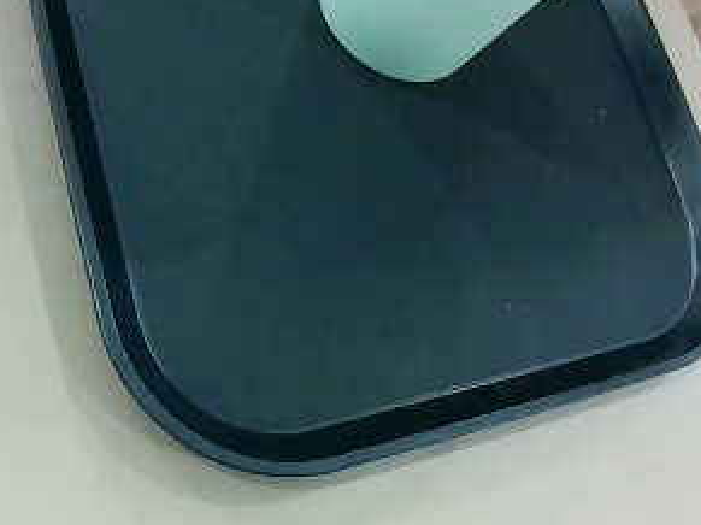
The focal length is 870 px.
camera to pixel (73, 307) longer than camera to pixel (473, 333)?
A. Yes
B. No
B
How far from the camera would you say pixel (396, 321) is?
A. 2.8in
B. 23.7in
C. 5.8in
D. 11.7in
D
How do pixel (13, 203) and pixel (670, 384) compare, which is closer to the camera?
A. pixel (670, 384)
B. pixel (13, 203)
B
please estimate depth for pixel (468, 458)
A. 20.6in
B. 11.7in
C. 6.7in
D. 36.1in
B
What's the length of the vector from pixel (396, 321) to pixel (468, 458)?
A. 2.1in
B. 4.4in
A
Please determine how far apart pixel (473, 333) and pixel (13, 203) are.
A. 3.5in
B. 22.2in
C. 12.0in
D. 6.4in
D
